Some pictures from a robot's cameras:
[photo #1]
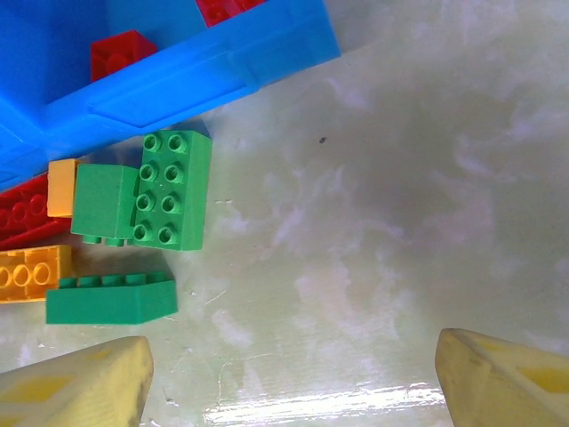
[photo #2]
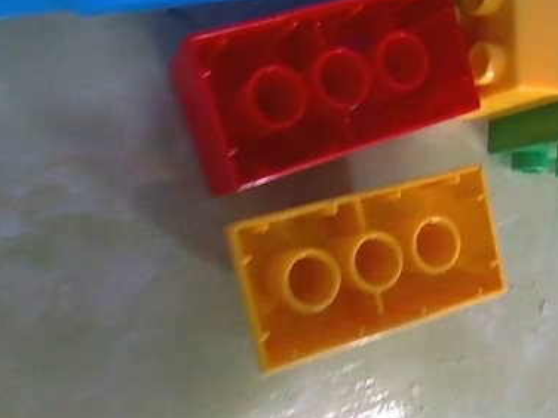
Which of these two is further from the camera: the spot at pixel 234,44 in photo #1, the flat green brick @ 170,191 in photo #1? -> The flat green brick @ 170,191 in photo #1.
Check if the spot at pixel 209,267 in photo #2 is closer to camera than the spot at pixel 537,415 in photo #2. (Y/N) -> Y.
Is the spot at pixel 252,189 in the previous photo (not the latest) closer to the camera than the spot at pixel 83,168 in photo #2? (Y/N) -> N.
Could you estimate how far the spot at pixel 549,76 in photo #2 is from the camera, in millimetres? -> 137 millimetres.
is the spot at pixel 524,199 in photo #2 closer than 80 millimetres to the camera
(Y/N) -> N.
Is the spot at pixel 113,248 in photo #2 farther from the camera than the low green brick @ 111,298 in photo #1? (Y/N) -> N.
